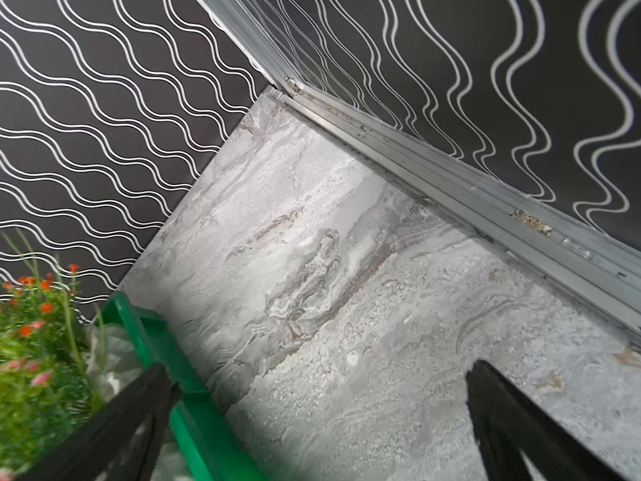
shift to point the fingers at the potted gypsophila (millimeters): left by 240, then down by 135
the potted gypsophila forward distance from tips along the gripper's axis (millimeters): 80
